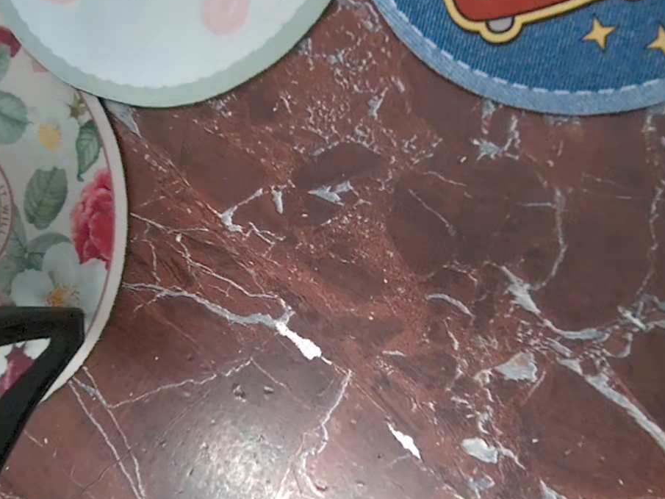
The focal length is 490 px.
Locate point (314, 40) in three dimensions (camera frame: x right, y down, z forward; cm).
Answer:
(-0.7, -7.6, 19.8)

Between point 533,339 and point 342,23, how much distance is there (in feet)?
0.44

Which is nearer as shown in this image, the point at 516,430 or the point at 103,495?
the point at 516,430

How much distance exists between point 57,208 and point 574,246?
0.21m

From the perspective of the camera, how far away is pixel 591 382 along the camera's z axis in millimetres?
171

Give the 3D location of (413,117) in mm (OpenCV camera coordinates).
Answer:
(31, -46, 189)

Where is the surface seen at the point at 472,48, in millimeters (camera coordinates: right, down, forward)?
(51, -68, 182)

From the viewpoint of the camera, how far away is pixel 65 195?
8.66 inches

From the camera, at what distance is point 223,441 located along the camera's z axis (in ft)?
0.66

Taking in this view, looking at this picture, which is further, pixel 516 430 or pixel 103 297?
pixel 103 297

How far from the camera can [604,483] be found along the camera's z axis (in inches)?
6.66

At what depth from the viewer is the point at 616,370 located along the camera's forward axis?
170mm

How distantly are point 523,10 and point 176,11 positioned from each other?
13.6 cm

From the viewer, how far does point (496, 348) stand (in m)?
0.18

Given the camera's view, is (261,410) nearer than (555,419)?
No

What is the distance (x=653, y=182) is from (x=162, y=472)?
0.21 m

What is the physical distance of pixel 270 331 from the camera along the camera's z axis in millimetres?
198

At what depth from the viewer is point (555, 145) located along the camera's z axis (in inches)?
6.97

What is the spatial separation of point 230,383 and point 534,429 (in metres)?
0.12

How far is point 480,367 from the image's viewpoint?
7.07 inches

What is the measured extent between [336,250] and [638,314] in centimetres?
11.0
